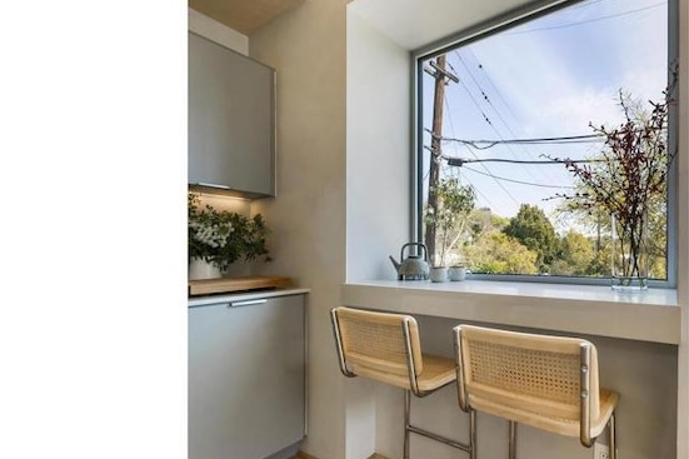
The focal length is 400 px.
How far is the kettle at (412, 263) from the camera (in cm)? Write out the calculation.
Endpoints: (390, 260), (428, 261)
Real size ≈ 19.4 cm
Size in pixels = √((428 − 390)² + (261 − 260)²) = 38 px
Depth = focal length × real size ÷ size in pixels = 400 × 19.4 ÷ 38 = 204.2 cm
